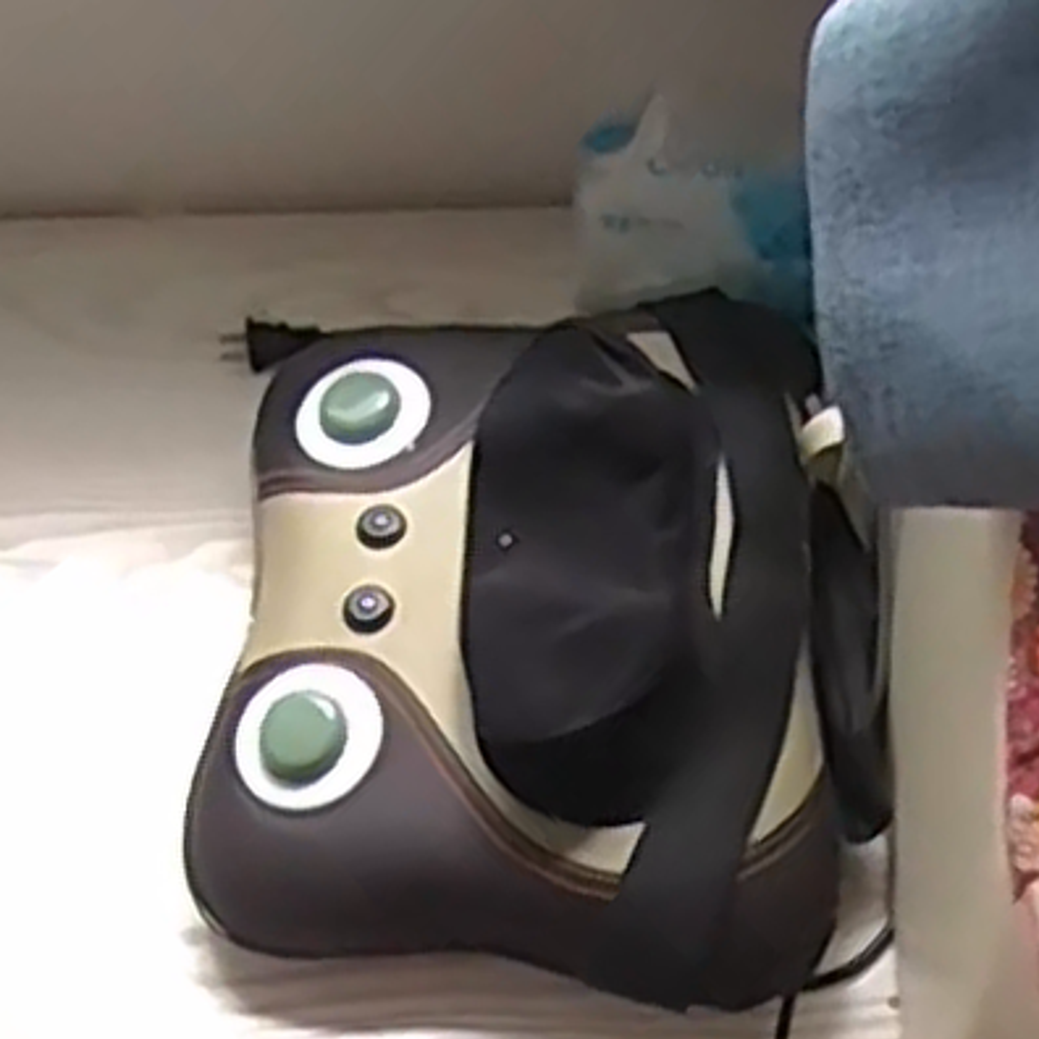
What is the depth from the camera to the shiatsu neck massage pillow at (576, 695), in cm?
72.7
